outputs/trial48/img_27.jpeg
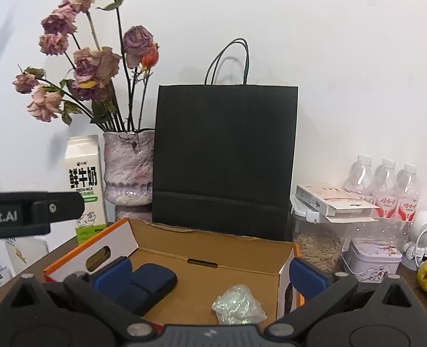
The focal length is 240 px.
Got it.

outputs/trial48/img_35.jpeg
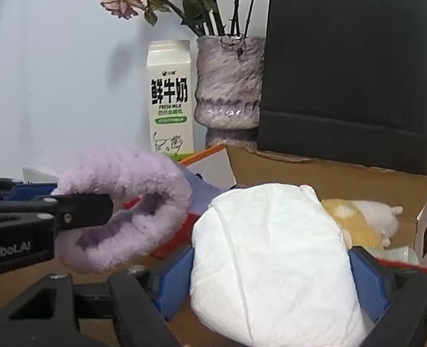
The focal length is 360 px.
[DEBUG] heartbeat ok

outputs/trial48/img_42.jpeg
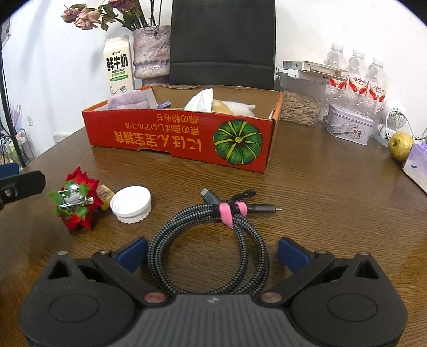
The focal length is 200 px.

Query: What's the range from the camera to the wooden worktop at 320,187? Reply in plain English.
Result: Its depth is about 22.3 centimeters.
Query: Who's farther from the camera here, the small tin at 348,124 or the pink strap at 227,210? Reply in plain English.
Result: That's the small tin.
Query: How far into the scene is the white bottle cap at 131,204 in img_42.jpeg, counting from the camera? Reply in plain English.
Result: The white bottle cap at 131,204 in img_42.jpeg sits about 17.2 centimeters away.
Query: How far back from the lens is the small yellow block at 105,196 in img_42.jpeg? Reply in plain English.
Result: The camera is 18.6 centimeters from the small yellow block at 105,196 in img_42.jpeg.
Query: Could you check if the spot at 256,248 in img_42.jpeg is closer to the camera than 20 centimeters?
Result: yes
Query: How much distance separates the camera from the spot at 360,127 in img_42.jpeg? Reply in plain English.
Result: I'd say 32.8 centimeters.
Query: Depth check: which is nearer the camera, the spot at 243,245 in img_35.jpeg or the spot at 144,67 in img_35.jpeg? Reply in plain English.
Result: the spot at 243,245 in img_35.jpeg
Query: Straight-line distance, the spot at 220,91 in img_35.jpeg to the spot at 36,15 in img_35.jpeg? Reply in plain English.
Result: Straight line: 78.1 centimeters.
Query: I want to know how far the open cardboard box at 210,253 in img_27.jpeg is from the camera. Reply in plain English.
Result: Around 41.5 centimeters.
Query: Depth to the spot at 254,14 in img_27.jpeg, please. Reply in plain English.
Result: About 43.8 centimeters.
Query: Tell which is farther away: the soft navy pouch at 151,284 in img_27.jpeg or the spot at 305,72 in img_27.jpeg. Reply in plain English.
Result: The spot at 305,72 in img_27.jpeg sits farther back.
